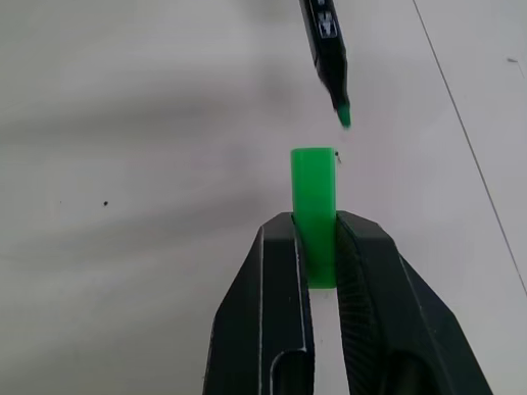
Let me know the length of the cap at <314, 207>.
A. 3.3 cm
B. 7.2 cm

A

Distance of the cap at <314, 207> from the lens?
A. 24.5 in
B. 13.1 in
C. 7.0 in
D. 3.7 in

D

